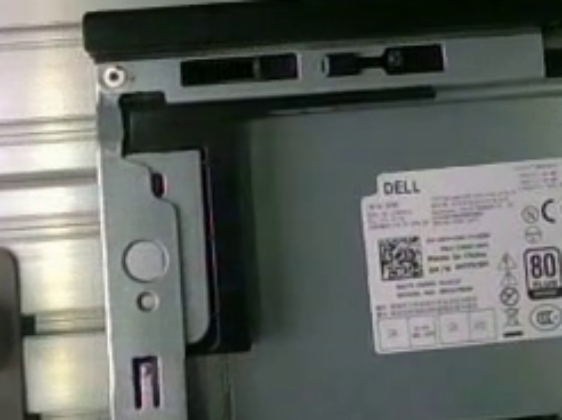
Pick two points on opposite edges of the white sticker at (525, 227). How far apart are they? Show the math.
Actual size: about 4.2 cm
Edges: (520, 162), (536, 339)
Apparent size = sqrt((536 - 520)^2 + (339 - 162)^2) = 178 px
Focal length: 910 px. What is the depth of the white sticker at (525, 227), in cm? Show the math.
Distance = focal length * actual size / apparent size = 910 * 4.2 / 178 = 21.5 cm
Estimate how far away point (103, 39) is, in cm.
20.3
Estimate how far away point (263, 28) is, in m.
0.207
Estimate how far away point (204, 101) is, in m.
0.207
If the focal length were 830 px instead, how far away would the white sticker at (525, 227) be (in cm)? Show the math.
Distance = focal length * actual size / apparent size = 830 * 4.2 / 178 = 19.6 cm
